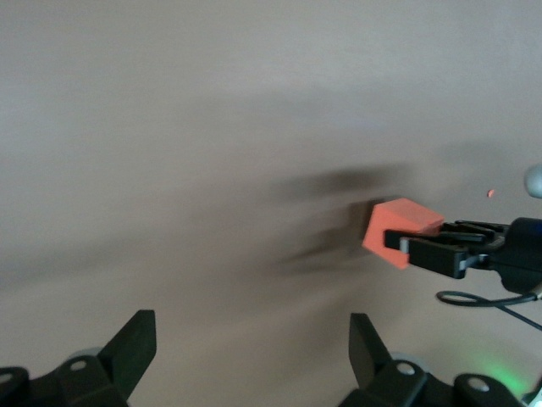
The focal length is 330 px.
Prompt: Looking at the gripper, is the orange block at x=401, y=214 off to its left or its right? Tell me briefly.
Response: Going by the photo, right.

Prompt: how much further does the gripper need to advance to be level with the orange block at x=401, y=214
Tell me briefly.
Response: About 215 mm along the axis.

Prompt: Vertically, in the tool's frame, how far is it from the tool tip's line to the orange block at x=401, y=214? Tell me briefly.
Response: 36 mm up in the wrist view.

